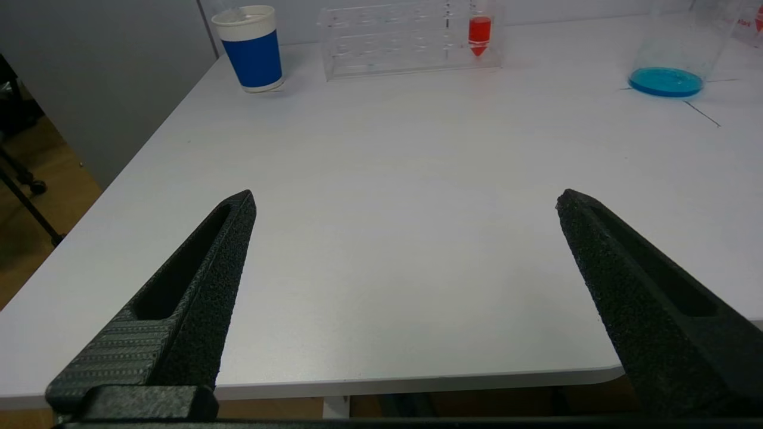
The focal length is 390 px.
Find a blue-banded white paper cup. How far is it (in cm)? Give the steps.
Pixel: (247, 33)
Edge pixels: (229, 56), (277, 42)
Size in the image = √((277 − 229)² + (56 − 42)²) = 50 px
True size ≈ 6.5 cm
Distance from the camera = focal length × true size ÷ size in the image = 390 × 6.5 ÷ 50 = 50.7 cm
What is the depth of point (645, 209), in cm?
29.7
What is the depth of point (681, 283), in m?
0.08
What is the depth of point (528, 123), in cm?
40.9
